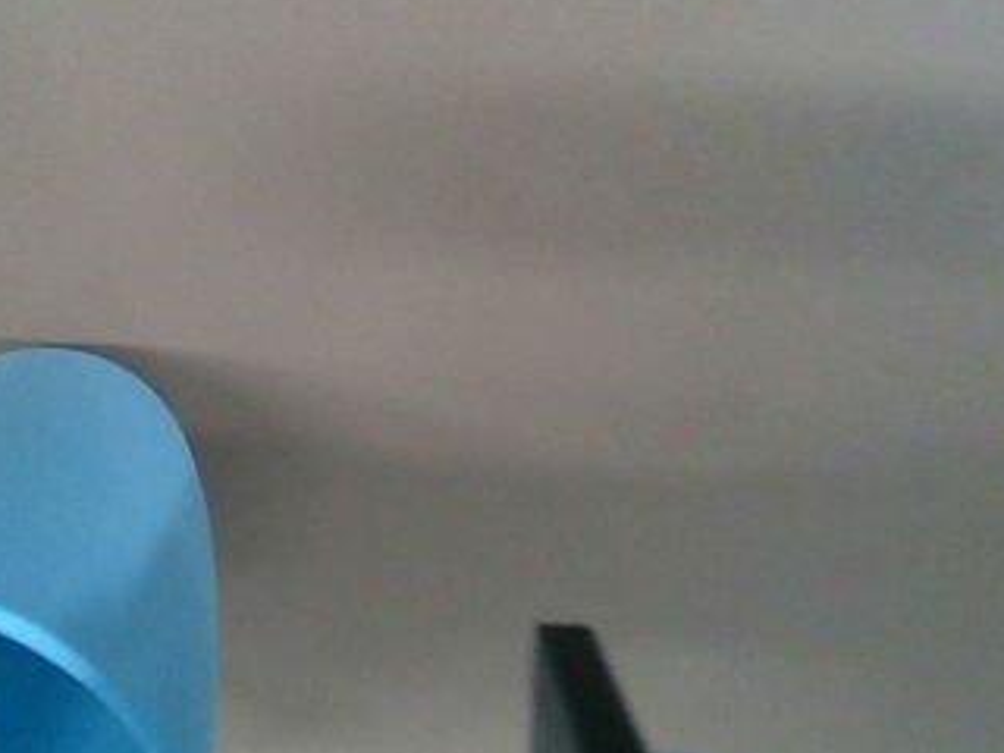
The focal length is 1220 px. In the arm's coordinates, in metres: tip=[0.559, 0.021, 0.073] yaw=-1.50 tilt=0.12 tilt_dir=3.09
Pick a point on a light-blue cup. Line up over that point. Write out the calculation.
Light-blue cup: at (23, 500)
Going straight down, the gripper lands at: (287, 438)
Gap right in the picture ≈ -0.033 m
Gap up in the picture ≈ 0.022 m, after correcting for the viewing angle (in raw pixels, the point is below the landing spot)
Picture right, in the arm's axes = (cos(yaw), sin(yaw)) = (cos(-1.50), sin(-1.50)) = (0.071, -0.997)
Picture up, in the arm's axes = (-sin(yaw), cos(yaw)) = (0.997, 0.071)
Move = gap right × picture right + gap up × picture up = -0.033 × (0.071, -0.997) + 0.022 × (0.997, 0.071) = (0.020, 0.034) m
Goal = tip + move = (0.559, 0.021) + (0.020, 0.034) = (0.579, 0.055) m
Distance to move = √(0.020² + 0.034²) = 0.039 m
Already lined up (within 0.02 m)? 0.039 ≥ 0.02, so no
